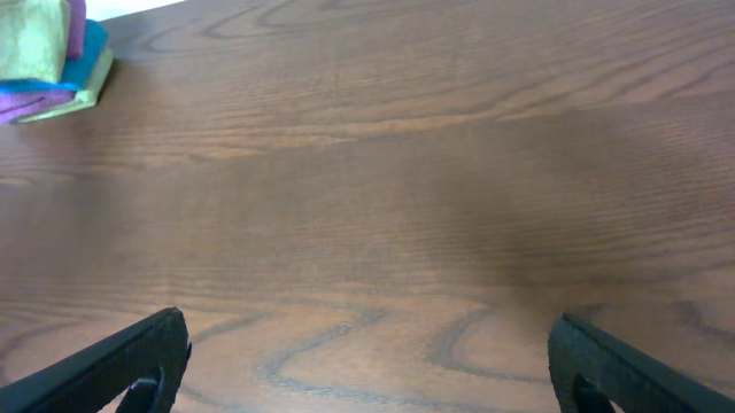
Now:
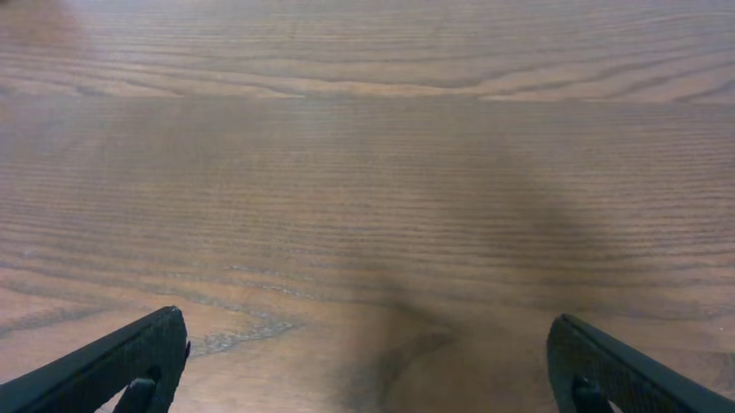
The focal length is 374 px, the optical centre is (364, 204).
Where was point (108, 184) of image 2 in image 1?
[234, 230]
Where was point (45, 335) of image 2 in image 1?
[228, 337]
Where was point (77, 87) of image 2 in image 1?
[189, 156]
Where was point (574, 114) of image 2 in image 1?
[573, 123]
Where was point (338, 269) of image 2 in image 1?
[406, 272]
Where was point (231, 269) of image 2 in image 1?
[334, 280]
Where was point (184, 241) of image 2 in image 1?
[297, 265]
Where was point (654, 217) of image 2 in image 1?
[637, 204]
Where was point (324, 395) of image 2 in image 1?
[411, 356]
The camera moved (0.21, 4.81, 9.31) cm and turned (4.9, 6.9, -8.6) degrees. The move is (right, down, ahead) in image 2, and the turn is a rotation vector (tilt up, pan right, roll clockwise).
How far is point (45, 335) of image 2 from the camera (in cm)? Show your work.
In image 1: (228, 337)
Lens distortion: small
With the camera's turn undone = (228, 337) rotated by (-4.9, -6.9, 8.6) degrees = (146, 355)
Shift in x = 146 - 45 = 101 px
Pixels from centre = 146 - 364 = -218 px
Depth = (focal length × move right - pixels from centre × move ahead) / shift = (374 × 0.21 - (-218) × 9.31) / 101 = (78.54 - (-2029.58)) / 101 = 2108.12 / 101 = 20.9 cm
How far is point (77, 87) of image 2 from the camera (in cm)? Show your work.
In image 1: (189, 156)
Lens distortion: small
With the camera's turn undone = (189, 156) rotated by (-4.9, -6.9, 8.6) degrees = (140, 156)
Shift in y = 156 - 87 = 69 px
Pixels from centre = 156 - 204 = -48 px
Depth = (focal length × move down - pixels from centre × move ahead) / shift = (374 × 4.81 - (-48) × 9.31) / 69 = (1798.94 - (-446.88)) / 69 = 2245.82 / 69 = 32.5 cm
